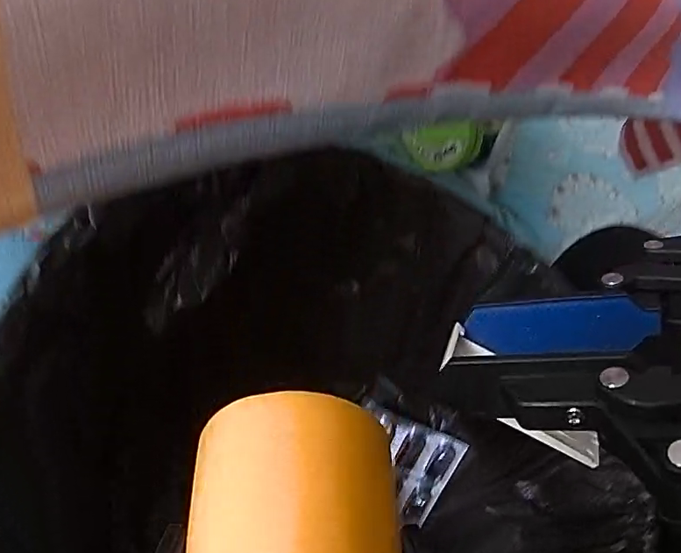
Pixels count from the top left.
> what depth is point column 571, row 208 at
approx. 21.0 inches
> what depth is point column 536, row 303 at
approx. 6.0 inches
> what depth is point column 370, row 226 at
approx. 7.9 inches
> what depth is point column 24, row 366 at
approx. 4.9 inches
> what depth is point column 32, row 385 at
approx. 5.1 inches
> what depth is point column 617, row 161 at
approx. 24.3 inches
